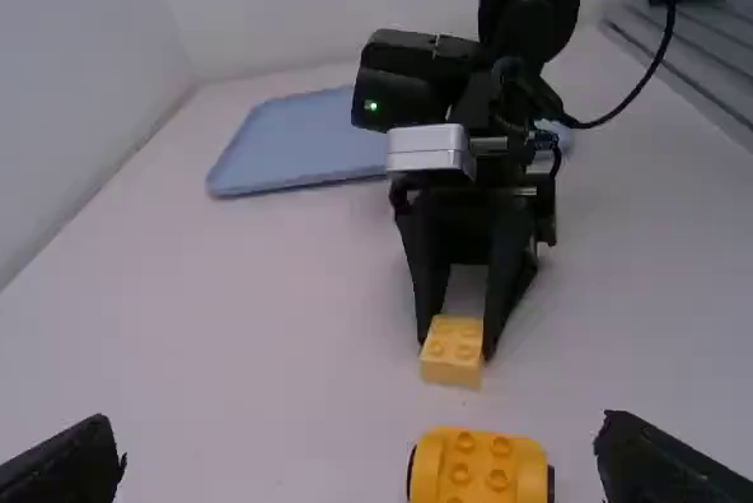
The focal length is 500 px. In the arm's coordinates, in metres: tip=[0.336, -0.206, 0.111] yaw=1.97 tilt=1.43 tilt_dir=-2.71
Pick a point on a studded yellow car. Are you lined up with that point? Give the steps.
Studded yellow car: at (480, 485)
Spot straight below the gripper: below the image
Offset right in the image ≈ 0.023 m
Offset up in the image ≈ 0.062 m
Image right, in the arm's axes = (cos(yaw), sin(yaw)) = (cos(1.97), sin(1.97)) = (-0.389, 0.921)
Image up, in the arm's axes = (-sin(yaw), cos(yaw)) = (-0.921, -0.389)
Move = offset right · image right + offset up · image up = 0.023 · (-0.389, 0.921) + 0.062 · (-0.921, -0.389) = (-0.066, -0.003) m
Target = tip + move = (0.336, -0.206) + (-0.066, -0.003) = (0.270, -0.209) m
Length of the move = √((-0.066)² + (-0.003)²) = 0.066 m
Lined up (within 0.02 m)? 0.066 ≥ 0.02, so no
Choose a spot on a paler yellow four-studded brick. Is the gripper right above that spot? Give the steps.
Paler yellow four-studded brick: at (452, 361)
Spot straight below the gripper: below the image
Offset right in the image ≈ 0.022 m
Offset up in the image ≈ 0.137 m
Image right, in the arm's axes = (cos(yaw), sin(yaw)) = (cos(1.97), sin(1.97)) = (-0.389, 0.921)
Image up, in the arm's axes = (-sin(yaw), cos(yaw)) = (-0.921, -0.389)
Move = offset right · image right + offset up · image up = 0.022 · (-0.389, 0.921) + 0.137 · (-0.921, -0.389) = (-0.135, -0.033) m
Target = tip + move = (0.336, -0.206) + (-0.135, -0.033) = (0.201, -0.239) m
Length of the move = √((-0.135)² + (-0.033)²) = 0.139 m
Lined up (within 0.02 m)? 0.139 ≥ 0.02, so no
